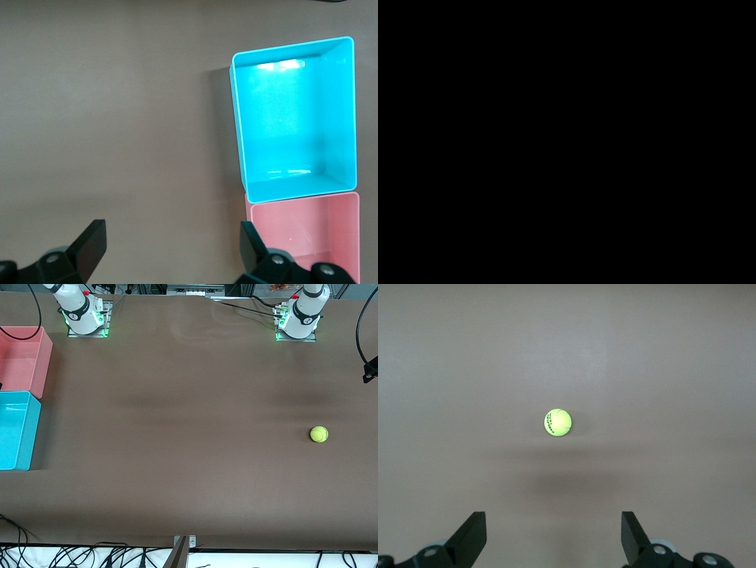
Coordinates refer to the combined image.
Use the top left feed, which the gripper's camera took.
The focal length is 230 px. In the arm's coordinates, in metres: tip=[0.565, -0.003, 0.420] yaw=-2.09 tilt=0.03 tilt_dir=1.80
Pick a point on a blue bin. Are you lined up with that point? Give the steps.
Blue bin: at (295, 190)
Where the gripper would land: (188, 144)
Offset right in the picture ≈ 0.237 m
Offset up in the picture ≈ -0.097 m
Picture right, in the arm's axes = (cos(yaw), sin(yaw)) = (cos(-2.09), sin(-2.09)) = (-0.496, -0.868)
Picture up, in the arm's axes = (-sin(yaw), cos(yaw)) = (0.868, -0.496)
Move = offset right · picture right + offset up · picture up = 0.237 · (-0.496, -0.868) + (-0.097) · (0.868, -0.496) = (-0.202, -0.158) m
New position = tip + move = (0.565, -0.003) + (-0.202, -0.158) = (0.363, -0.161) m
Distance to move = √((-0.202)² + (-0.158)²) = 0.256 m
Lined up (within 0.02 m)? 0.256 ≥ 0.02, so no
